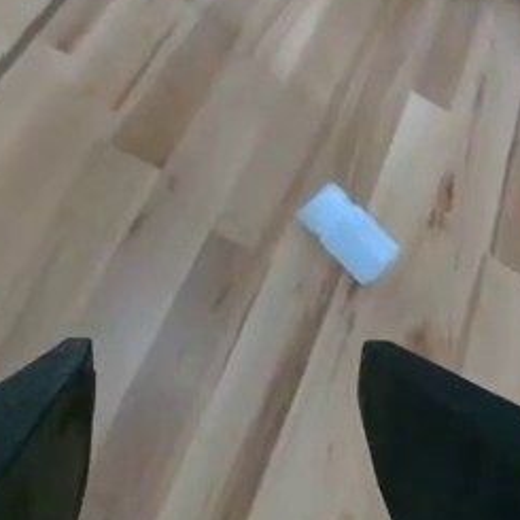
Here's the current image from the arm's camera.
### Give the horizontal direction the white bottle has to move in to be centred in the image.
left

### Is the white bottle narrow enough relative to a 20 mm gripper opening? Reply YES or NO.
NO

